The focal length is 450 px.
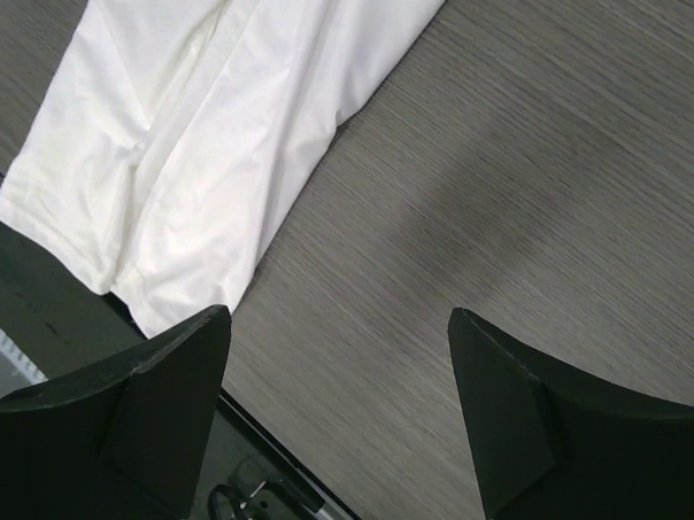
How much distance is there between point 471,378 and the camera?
0.13 m

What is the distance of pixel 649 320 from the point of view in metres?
0.24

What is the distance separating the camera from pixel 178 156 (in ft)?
0.98

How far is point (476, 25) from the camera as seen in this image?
23.8 cm

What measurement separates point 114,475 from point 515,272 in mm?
224

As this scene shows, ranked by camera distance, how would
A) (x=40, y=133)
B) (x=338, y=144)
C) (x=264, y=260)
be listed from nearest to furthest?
(x=338, y=144), (x=264, y=260), (x=40, y=133)

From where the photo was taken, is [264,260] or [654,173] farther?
[264,260]

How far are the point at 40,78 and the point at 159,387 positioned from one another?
0.35 meters

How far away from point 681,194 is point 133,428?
0.840 ft

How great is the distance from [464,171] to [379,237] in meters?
0.06

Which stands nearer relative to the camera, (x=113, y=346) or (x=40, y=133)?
(x=40, y=133)

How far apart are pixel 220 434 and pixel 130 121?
0.24 meters

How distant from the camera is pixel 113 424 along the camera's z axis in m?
0.08

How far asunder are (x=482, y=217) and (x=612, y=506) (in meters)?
0.20

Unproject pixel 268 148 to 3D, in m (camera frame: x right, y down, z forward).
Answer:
(-0.048, -0.068, 0.275)

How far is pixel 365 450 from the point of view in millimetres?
305

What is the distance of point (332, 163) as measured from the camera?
0.28 metres

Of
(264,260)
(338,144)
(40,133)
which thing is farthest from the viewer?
(40,133)

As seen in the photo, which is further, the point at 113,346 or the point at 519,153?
the point at 113,346

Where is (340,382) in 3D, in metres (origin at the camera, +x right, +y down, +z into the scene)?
(-0.004, 0.083, 0.302)

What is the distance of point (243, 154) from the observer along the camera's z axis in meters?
0.28

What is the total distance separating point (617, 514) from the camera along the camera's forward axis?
6.4cm

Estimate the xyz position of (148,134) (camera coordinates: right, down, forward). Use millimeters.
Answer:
(-132, -83, 298)
